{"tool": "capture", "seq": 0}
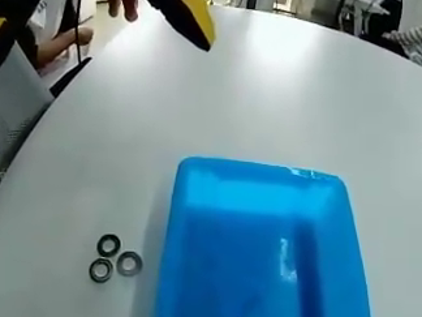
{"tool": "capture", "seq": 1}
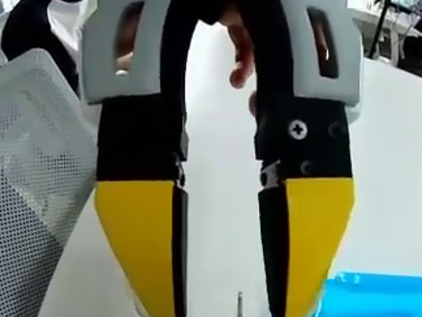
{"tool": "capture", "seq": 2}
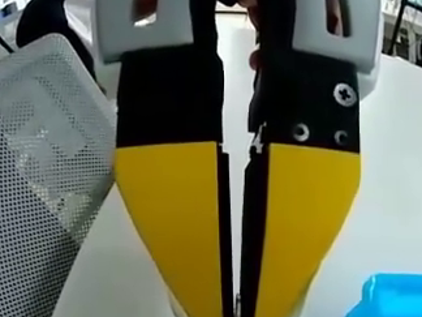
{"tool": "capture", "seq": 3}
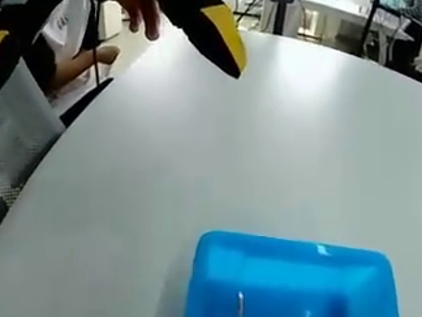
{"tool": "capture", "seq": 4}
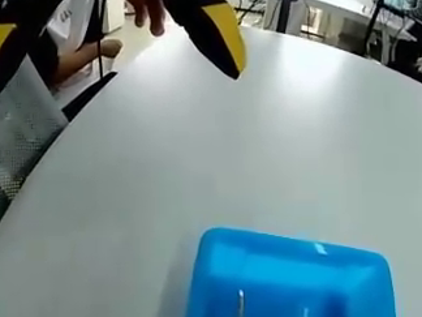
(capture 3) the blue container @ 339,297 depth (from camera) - 0.162m
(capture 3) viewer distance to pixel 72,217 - 0.218m
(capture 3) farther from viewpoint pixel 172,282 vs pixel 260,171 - Pixel 260,171
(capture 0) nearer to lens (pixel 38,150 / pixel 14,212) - Pixel 14,212
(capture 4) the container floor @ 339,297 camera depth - 0.164m
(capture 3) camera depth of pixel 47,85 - 0.650m
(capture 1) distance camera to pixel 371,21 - 1.610m
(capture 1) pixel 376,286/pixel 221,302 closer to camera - Pixel 376,286
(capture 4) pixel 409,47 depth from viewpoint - 1.729m
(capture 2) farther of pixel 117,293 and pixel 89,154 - Pixel 89,154
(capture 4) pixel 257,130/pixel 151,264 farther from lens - Pixel 257,130
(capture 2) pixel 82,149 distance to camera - 0.256m
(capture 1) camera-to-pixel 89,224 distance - 0.240m
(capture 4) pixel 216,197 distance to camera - 0.239m
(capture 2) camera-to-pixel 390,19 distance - 1.514m
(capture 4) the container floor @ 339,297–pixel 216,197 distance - 0.131m
